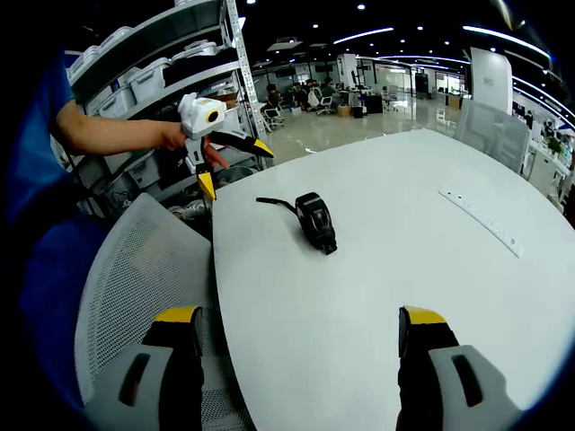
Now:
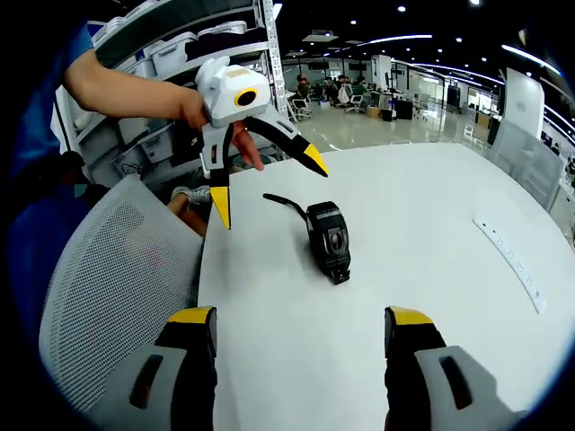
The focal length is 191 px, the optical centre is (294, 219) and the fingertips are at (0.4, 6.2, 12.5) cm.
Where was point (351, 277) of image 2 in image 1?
[338, 247]
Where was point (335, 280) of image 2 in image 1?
[326, 251]
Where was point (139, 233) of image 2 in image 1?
[158, 244]
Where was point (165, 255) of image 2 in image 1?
[183, 258]
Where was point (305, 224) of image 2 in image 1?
[295, 215]
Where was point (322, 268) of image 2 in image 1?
[314, 245]
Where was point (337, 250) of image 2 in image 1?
[323, 226]
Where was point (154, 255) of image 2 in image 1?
[173, 259]
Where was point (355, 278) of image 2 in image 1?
[342, 249]
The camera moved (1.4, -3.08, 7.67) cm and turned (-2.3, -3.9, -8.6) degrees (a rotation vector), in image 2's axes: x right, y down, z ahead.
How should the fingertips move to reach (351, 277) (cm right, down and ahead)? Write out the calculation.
Same point in image 1: (338, 247)
Lens distortion: too large to triangulate
Depth ≈ 25.8 cm
Right of the camera ≈ 8.2 cm
Down from the camera ≈ 8.2 cm
Offset = (right, down, depth) − fingertips = (8.2, 8.2, 25.8) − (0.4, 6.2, 12.5) = (7.8, 2.0, 13.3) cm
Would the fingertips close on that exact spot? no
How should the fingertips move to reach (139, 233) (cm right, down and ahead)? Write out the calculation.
Same point in image 1: (158, 244)
Lens distortion: too large to triangulate
Depth ≈ 22.6 cm
Right of the camera ≈ -24.3 cm
Down from the camera ≈ 2.2 cm
Offset = (right, down, depth) − fingertips = (-24.3, 2.2, 22.6) − (0.4, 6.2, 12.5) = (-24.7, -4.0, 10.1) cm
Would the fingertips close on that exact spot? no
